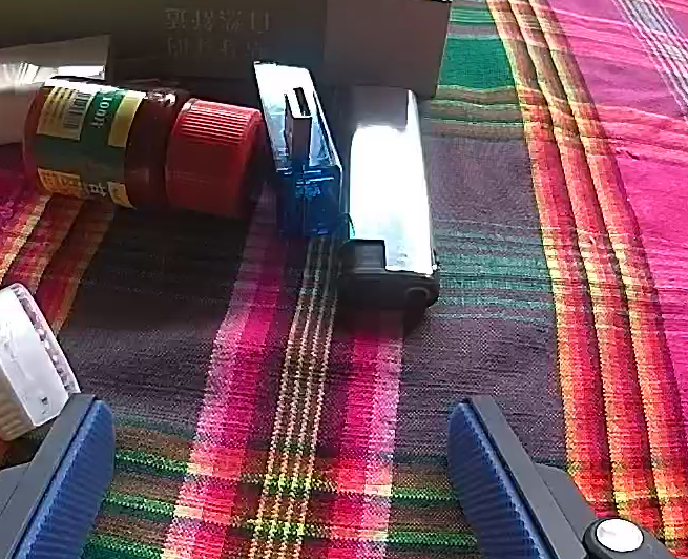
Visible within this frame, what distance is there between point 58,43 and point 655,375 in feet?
0.64

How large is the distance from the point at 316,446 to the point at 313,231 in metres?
0.06

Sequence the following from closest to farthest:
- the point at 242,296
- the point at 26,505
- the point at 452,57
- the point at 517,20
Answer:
1. the point at 26,505
2. the point at 242,296
3. the point at 452,57
4. the point at 517,20

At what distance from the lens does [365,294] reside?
144 millimetres

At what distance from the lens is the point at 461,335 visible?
5.62 inches

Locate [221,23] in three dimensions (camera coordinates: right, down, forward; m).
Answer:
(-0.037, -0.079, 0.185)

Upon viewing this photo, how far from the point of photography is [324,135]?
154mm

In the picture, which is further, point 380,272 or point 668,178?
point 668,178

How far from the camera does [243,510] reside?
0.372 feet

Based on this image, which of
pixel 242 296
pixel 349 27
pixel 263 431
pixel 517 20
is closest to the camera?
pixel 263 431

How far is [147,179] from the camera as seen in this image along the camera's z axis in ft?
0.47

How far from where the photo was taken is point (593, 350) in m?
0.14

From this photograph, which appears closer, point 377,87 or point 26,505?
point 26,505

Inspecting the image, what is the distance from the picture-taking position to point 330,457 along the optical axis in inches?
4.80

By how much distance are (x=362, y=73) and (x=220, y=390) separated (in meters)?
0.12

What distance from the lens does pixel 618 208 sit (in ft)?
0.57

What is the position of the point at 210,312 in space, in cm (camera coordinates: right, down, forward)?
(-3.0, 0.8, 14.2)

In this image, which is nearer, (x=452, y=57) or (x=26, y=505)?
(x=26, y=505)

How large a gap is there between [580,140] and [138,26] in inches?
5.75

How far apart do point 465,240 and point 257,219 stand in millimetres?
53

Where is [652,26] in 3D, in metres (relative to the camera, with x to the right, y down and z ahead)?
(0.148, -0.115, 0.263)

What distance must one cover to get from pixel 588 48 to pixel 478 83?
6.4 cm

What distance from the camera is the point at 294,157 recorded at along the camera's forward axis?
5.87 inches
